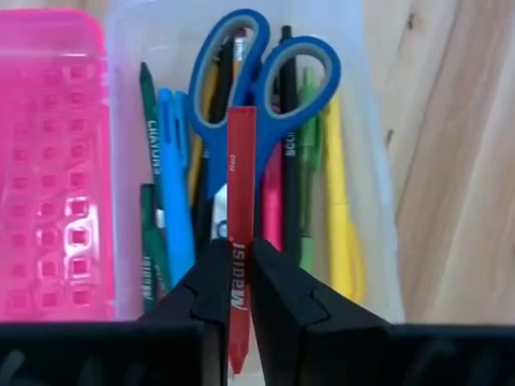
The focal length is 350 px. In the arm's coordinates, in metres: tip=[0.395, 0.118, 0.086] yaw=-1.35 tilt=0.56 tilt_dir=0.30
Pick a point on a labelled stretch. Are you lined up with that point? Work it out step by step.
Labelled stretch: at (239, 227)
Spot straight below the gripper: (236, 263)
Error right in the image ≈ -0.002 m
Error up in the image ≈ 0.007 m
Image right, in the arm's axes = (cos(yaw), sin(yaw)) = (cos(-1.35), sin(-1.35)) = (0.219, -0.976)
Image up, in the arm's axes = (-sin(yaw), cos(yaw)) = (0.976, 0.219)
Move = error right · image right + error up · image up = -0.002 · (0.219, -0.976) + 0.007 · (0.976, 0.219) = (0.006, 0.003) m
Target = tip + move = (0.395, 0.118) + (0.006, 0.003) = (0.401, 0.121) m
Length of the move = √(0.006² + 0.003²) = 0.007 m
Lined up (within 0.02 m)? 0.007 < 0.02, so yes
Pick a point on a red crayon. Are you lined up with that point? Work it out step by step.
Red crayon: at (239, 161)
Spot straight below the gripper: (236, 263)
Error right in the image ≈ -0.002 m
Error up in the image ≈ 0.023 m
Image right, in the arm's axes = (cos(yaw), sin(yaw)) = (cos(-1.35), sin(-1.35)) = (0.219, -0.976)
Image up, in the arm's axes = (-sin(yaw), cos(yaw)) = (0.976, 0.219)
Move = error right · image right + error up · image up = -0.002 · (0.219, -0.976) + 0.023 · (0.976, 0.219) = (0.022, 0.007) m
Target = tip + move = (0.395, 0.118) + (0.022, 0.007) = (0.417, 0.125) m
Length of the move = √(0.022² + 0.007²) = 0.023 m
Lined up (within 0.02 m)? 0.023 ≥ 0.02, so no
